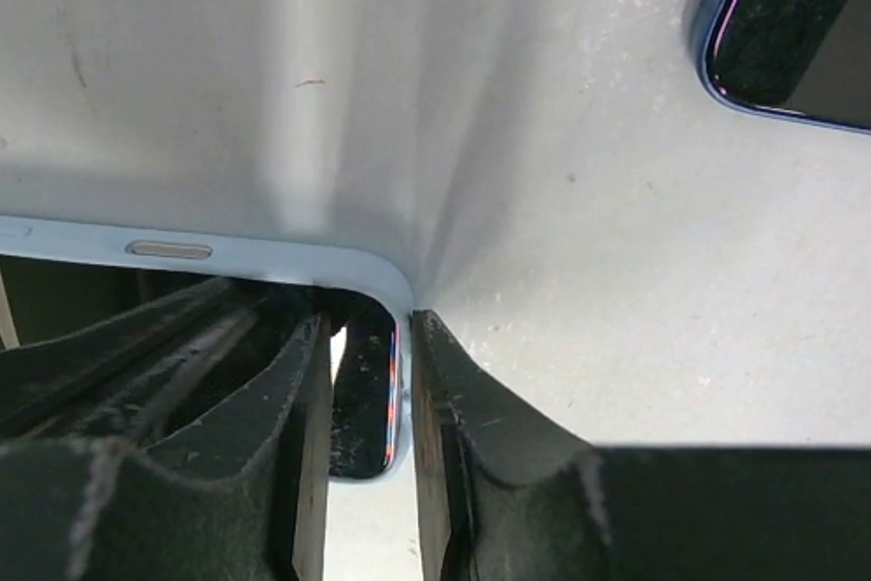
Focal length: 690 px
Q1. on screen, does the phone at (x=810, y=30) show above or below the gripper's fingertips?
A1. In the 2D image, the phone at (x=810, y=30) is above the gripper's fingertips.

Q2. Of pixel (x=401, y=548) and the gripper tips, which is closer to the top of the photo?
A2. The gripper tips are closer to the top edge than pixel (x=401, y=548).

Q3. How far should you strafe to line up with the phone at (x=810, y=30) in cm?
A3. 6.2 cm to the right or so.

